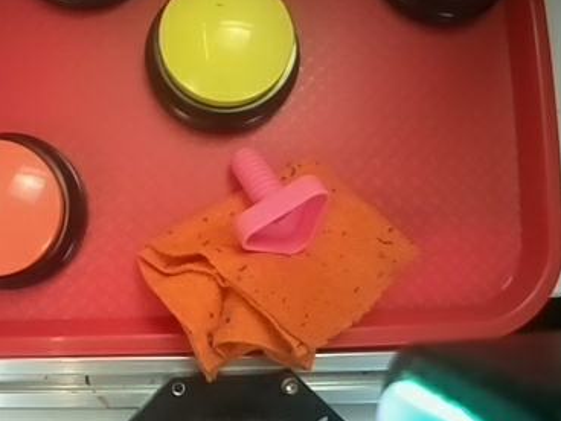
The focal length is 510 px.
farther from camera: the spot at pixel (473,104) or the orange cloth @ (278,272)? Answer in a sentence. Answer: Of the spot at pixel (473,104) and the orange cloth @ (278,272), the camera is farther from the spot at pixel (473,104).
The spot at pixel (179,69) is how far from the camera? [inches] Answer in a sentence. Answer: The distance between the lens and the spot at pixel (179,69) is 10.3 inches.
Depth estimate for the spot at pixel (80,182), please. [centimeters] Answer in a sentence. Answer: The range from the camera to the spot at pixel (80,182) is 27.1 centimeters.
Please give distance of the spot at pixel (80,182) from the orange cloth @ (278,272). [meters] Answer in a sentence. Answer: The spot at pixel (80,182) and the orange cloth @ (278,272) sit about 0.121 meters from each other.
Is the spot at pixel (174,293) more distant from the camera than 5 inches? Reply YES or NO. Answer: YES
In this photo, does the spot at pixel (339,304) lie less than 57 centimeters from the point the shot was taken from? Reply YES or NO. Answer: YES
